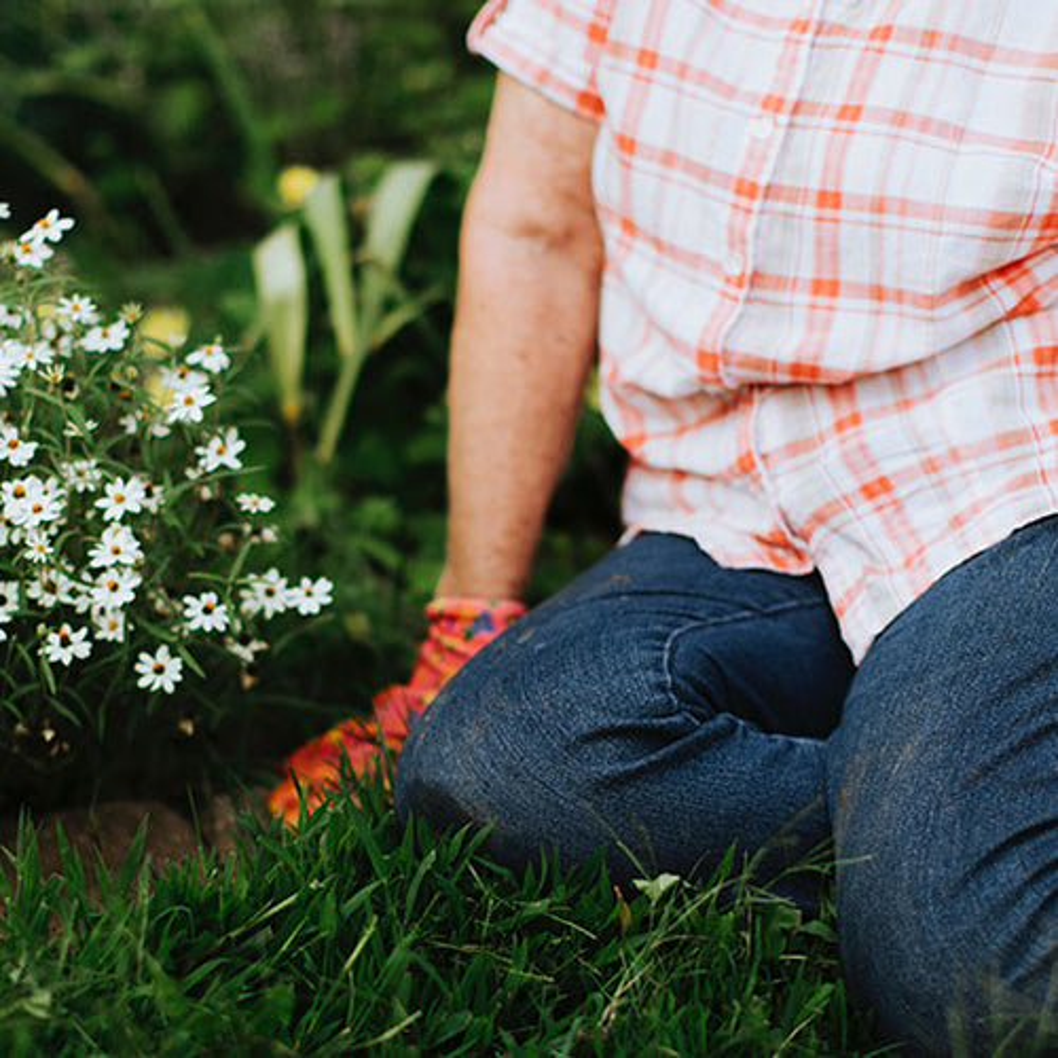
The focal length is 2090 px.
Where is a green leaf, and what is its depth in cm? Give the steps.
Location: (284, 314)
Edges: (278, 229), (290, 422)
Size in the image = sqrt((290 - 278)^2 + (422 - 229)^2) = 193 px
Actual size ≈ 15.3 cm
Depth = focal length * actual size / size in the image = 2090 * 15.3 / 193 = 165.7 cm
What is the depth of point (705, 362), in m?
1.240
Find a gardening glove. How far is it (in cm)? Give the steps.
Location: (392, 705)
Edges: (278, 815), (508, 599)
Size in the image = sqrt((508 - 278)^2 + (815 - 599)^2) = 316 px
Actual size ≈ 20.5 cm
Depth = focal length * actual size / size in the image = 2090 * 20.5 / 316 = 135.6 cm
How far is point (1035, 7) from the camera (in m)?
1.141
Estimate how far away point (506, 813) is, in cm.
117.6
